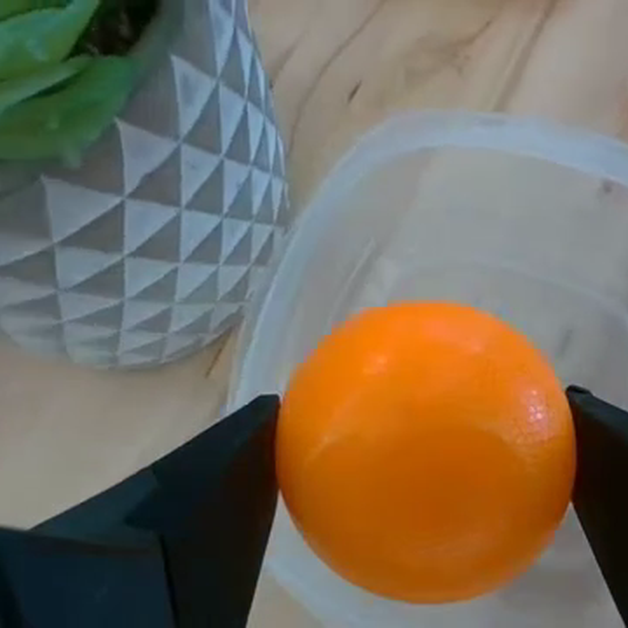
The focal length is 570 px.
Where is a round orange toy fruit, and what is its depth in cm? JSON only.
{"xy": [428, 450], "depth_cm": 7.9}
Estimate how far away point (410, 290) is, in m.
0.226
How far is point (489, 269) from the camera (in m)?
0.228
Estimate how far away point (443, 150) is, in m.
0.244
